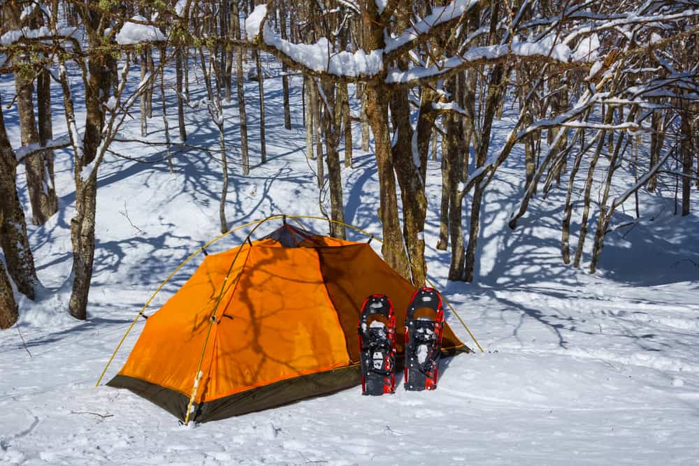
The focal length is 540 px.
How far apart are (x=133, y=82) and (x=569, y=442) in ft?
94.7

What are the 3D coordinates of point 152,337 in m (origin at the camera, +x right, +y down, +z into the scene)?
(-1.86, 0.99, 5.16)

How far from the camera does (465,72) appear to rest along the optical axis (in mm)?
14391

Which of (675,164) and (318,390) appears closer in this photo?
(318,390)

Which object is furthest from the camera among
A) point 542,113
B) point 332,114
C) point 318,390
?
point 332,114

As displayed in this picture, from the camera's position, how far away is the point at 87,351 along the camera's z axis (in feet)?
22.5

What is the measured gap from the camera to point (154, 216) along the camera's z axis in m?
14.9

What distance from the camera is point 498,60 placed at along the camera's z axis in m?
5.93

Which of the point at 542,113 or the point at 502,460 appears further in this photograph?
the point at 542,113

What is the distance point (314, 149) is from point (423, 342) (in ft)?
52.3

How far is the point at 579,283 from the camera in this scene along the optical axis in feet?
41.9

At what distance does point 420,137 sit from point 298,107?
20.0 metres

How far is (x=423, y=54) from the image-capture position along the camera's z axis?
28.3 ft

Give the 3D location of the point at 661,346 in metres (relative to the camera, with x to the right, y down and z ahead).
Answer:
(3.57, 1.29, 6.23)

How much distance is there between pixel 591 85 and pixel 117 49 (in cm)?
588

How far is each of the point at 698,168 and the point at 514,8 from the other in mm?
5963

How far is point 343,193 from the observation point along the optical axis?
55.2ft

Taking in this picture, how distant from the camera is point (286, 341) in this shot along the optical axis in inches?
192

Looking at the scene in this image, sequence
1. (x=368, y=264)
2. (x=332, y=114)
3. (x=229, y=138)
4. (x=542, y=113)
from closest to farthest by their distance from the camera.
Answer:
1. (x=368, y=264)
2. (x=542, y=113)
3. (x=332, y=114)
4. (x=229, y=138)

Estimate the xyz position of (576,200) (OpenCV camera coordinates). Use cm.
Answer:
(705, -102, 1694)

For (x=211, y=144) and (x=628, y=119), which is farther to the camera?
(x=211, y=144)

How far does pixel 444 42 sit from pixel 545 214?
9.20m

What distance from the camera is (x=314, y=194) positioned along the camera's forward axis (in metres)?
16.7
